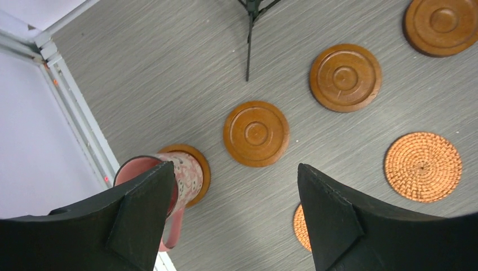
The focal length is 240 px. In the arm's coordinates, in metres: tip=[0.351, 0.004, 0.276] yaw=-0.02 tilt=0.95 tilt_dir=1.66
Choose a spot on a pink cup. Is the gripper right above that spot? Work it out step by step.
Pink cup: at (188, 170)
Going straight down, the gripper lands at: (259, 159)
Gap right in the picture ≈ -0.097 m
Gap up in the picture ≈ -0.016 m
Picture right, in the arm's axes = (cos(yaw), sin(yaw)) = (cos(-0.02), sin(-0.02)) = (1.000, -0.020)
Picture up, in the arm's axes = (-sin(yaw), cos(yaw)) = (0.020, 1.000)
Move = gap right × picture right + gap up × picture up = -0.097 × (1.000, -0.020) + (-0.016) × (0.020, 1.000) = (-0.097, -0.014) m
Goal = tip + move = (0.351, 0.004) + (-0.097, -0.014) = (0.254, -0.010) m
Distance to move = √((-0.097)² + (-0.014)²) = 0.098 m
Lined up (within 0.02 m)? 0.098 ≥ 0.02, so no
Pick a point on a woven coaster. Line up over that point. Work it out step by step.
Woven coaster: at (422, 159)
Going straight down, the gripper lands at: (259, 159)
Gap right in the picture ≈ 0.249 m
Gap up in the picture ≈ 0.001 m
Picture right, in the arm's axes = (cos(yaw), sin(yaw)) = (cos(-0.02), sin(-0.02)) = (1.000, -0.020)
Picture up, in the arm's axes = (-sin(yaw), cos(yaw)) = (0.020, 1.000)
Move = gap right × picture right + gap up × picture up = 0.249 × (1.000, -0.020) + 0.001 × (0.020, 1.000) = (0.249, -0.004) m
Goal = tip + move = (0.351, 0.004) + (0.249, -0.004) = (0.600, 0.000) m
Distance to move = √(0.249² + (-0.004)²) = 0.249 m
Already lined up (within 0.02 m)? 0.249 ≥ 0.02, so no
